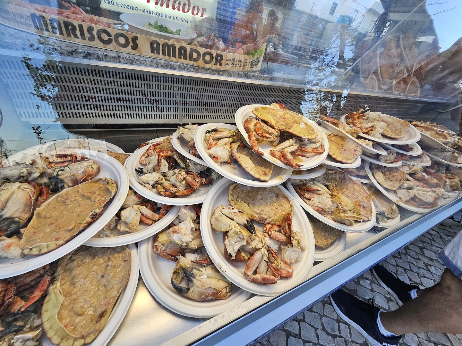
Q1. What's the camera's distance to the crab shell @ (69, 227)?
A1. 34.5 centimetres

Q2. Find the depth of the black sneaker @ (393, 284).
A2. 76.1 centimetres

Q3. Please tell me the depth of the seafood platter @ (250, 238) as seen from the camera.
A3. 41.5 centimetres

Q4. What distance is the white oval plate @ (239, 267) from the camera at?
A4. 41.5 centimetres

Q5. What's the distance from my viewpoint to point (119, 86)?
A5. 51.1 centimetres

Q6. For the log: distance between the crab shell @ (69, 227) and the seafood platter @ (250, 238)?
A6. 30.3 centimetres

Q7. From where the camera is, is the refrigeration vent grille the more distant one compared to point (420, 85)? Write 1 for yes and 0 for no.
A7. 0

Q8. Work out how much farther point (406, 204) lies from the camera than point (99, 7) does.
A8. 20.6 centimetres

